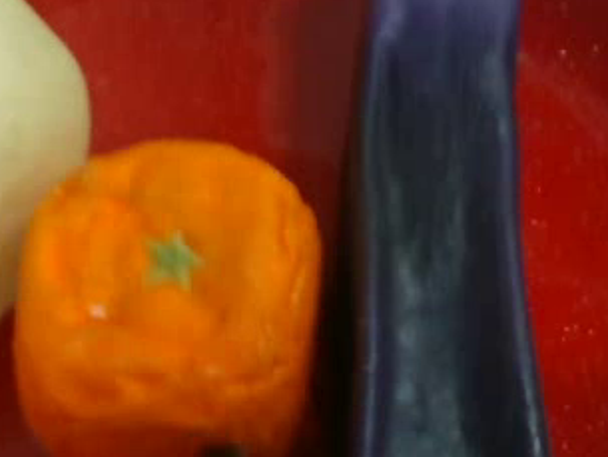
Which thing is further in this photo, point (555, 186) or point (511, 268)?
point (555, 186)

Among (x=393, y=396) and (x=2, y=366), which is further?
(x=2, y=366)

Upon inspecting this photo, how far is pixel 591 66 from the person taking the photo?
25.5 centimetres

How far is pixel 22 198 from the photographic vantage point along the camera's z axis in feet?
0.71

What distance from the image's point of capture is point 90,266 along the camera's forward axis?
8.00 inches

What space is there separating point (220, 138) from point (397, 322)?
0.247ft

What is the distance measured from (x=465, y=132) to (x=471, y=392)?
0.151 feet

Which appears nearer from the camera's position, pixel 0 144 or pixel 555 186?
pixel 0 144

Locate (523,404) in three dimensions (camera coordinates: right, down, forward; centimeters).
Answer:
(3.5, 2.8, 19.4)

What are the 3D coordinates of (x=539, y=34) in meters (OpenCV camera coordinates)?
(0.049, -0.041, 0.259)

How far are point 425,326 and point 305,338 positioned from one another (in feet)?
0.07

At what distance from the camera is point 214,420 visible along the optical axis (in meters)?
0.20

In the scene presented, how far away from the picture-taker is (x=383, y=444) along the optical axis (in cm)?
19.2

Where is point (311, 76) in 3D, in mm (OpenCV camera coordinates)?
(2, -33, 262)

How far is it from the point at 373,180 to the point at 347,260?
15 millimetres

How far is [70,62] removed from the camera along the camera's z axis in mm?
230

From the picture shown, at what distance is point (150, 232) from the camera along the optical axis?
206mm

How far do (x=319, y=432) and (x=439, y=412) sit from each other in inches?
1.53

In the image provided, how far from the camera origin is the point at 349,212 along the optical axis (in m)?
0.21

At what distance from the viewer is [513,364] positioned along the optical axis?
0.20 m
